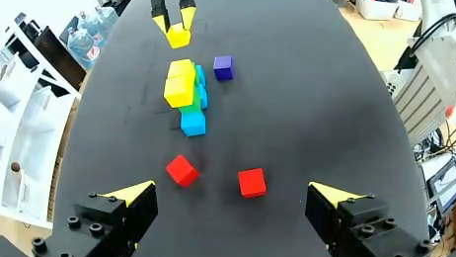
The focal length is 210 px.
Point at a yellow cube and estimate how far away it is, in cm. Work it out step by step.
Pixel: (178, 87)
Edge pixels: (179, 76), (179, 107)
Size in the image = 107 - 76 = 31 px
Physical size ~ 4.1 cm
Depth = focal length * physical size / size in the image = 210 * 4.1 / 31 = 27.8 cm
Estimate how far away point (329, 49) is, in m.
0.373
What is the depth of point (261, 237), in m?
0.228
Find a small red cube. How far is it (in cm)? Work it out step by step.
Pixel: (251, 179)
Edge pixels: (250, 170), (254, 196)
Size in the image = sqrt((254 - 250)**2 + (196 - 170)**2) = 26 px
Physical size ~ 3.2 cm
Depth = focal length * physical size / size in the image = 210 * 3.2 / 26 = 25.8 cm
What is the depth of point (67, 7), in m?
1.752
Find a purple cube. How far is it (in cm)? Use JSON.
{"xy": [222, 62], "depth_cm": 35.8}
